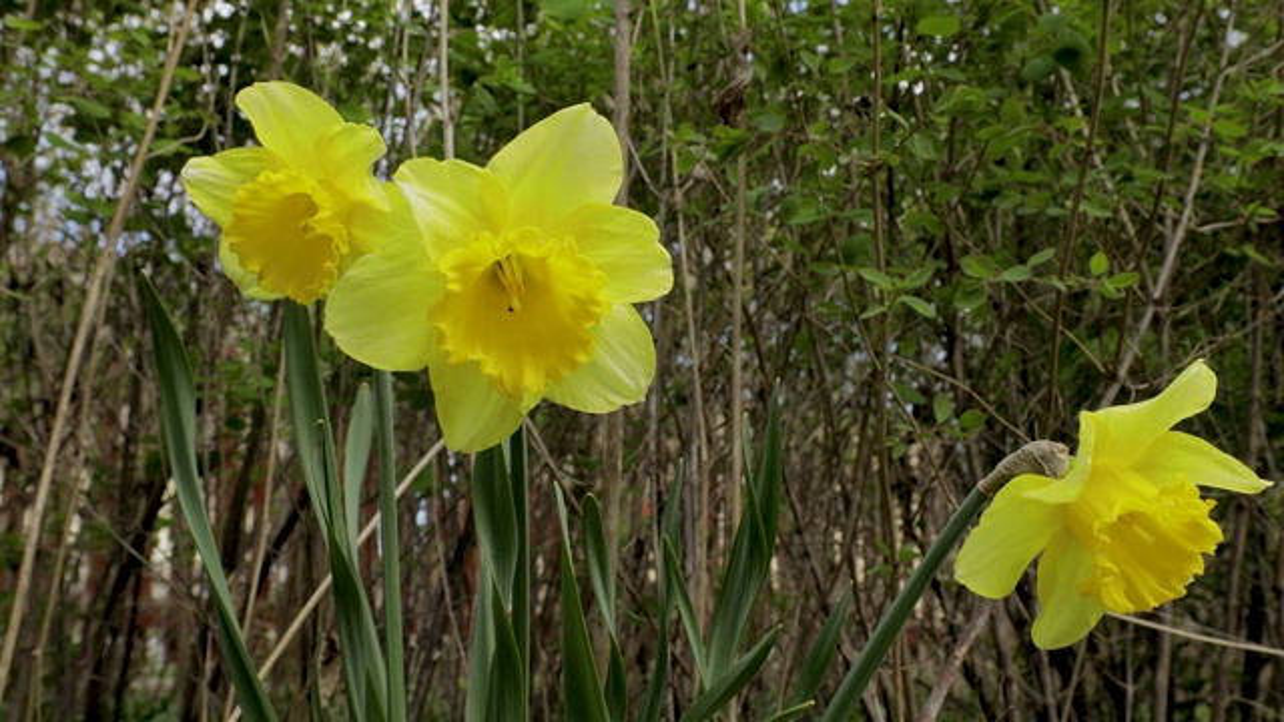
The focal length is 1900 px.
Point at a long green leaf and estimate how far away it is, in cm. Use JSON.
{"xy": [749, 548], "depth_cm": 56.0}
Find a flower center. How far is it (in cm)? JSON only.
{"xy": [520, 309], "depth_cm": 49.3}
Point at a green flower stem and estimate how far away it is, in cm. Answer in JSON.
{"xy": [522, 552], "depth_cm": 53.0}
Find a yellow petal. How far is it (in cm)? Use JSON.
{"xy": [388, 299], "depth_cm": 49.0}
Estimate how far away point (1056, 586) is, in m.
0.522
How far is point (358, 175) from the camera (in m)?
0.492
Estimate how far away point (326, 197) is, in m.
0.490
